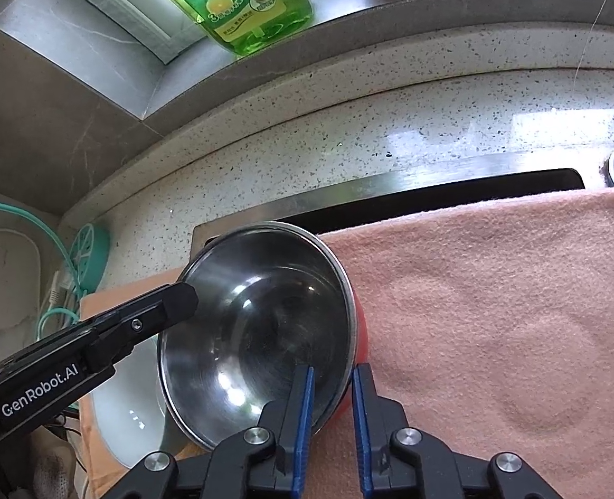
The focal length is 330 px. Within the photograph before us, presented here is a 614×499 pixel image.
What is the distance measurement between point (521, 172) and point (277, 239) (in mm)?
176

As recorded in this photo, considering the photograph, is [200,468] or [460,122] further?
[460,122]

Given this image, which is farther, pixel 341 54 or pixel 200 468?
pixel 341 54

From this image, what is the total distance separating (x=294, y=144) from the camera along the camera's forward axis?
1.000ft

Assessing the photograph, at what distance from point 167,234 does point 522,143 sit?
368 millimetres

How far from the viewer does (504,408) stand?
0.420 ft

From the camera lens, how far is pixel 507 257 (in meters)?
0.153

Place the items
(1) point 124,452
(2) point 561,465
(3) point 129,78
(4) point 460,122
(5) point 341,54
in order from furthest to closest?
(3) point 129,78, (5) point 341,54, (4) point 460,122, (1) point 124,452, (2) point 561,465

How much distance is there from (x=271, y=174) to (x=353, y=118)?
94 mm

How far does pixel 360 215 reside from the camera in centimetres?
24.4

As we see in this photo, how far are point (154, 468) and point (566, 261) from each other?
7.85 inches

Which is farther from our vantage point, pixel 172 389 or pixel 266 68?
pixel 266 68

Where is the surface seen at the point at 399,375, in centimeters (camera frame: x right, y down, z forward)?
(4.9, 6.6, 15.9)

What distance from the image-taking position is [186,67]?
318mm

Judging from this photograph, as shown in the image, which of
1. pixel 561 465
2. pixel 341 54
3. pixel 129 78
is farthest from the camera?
pixel 129 78

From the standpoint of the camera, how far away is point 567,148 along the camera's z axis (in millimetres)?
180

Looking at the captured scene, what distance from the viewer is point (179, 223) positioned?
13.91 inches

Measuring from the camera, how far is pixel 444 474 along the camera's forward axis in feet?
0.183

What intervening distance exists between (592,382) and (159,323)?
0.219m

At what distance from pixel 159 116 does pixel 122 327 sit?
11.25 inches

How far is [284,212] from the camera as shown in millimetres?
279

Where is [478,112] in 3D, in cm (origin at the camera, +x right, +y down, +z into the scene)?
(13.7, -11.8, 22.7)

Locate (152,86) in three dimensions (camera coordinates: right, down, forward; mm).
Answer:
(-193, -207, 339)
